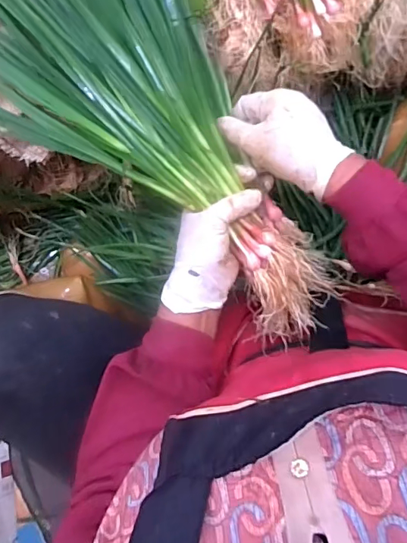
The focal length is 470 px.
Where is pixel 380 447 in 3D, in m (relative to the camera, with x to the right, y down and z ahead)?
(0.088, 0.087, 0.259)

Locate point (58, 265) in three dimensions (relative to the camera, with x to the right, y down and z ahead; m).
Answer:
(-0.256, -0.012, 0.823)

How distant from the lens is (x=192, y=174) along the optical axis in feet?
1.463

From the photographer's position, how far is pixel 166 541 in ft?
0.857

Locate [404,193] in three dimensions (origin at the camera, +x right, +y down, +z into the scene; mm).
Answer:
(163, -66, 398)

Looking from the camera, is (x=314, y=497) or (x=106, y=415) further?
(x=106, y=415)

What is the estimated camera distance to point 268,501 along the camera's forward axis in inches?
10.41

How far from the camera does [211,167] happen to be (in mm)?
446

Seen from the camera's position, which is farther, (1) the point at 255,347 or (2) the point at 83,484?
(1) the point at 255,347

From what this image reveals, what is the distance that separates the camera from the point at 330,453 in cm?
27.1

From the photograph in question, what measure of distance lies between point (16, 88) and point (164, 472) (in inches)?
16.31

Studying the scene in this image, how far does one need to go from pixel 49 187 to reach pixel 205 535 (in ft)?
1.857

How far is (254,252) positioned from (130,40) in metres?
0.235

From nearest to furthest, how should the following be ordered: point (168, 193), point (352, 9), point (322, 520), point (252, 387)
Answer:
point (322, 520)
point (252, 387)
point (168, 193)
point (352, 9)

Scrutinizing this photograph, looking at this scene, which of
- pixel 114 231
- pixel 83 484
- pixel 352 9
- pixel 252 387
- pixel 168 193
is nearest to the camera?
pixel 252 387

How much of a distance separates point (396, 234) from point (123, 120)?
10.33 inches

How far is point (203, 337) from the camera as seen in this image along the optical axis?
0.455 m

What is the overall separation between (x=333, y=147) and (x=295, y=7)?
0.666 feet

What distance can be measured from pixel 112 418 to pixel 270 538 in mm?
197

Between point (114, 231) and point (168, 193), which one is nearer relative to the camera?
point (168, 193)

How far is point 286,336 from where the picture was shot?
0.489 metres

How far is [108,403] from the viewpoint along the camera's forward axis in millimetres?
416

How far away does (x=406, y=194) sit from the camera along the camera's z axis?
15.60 inches
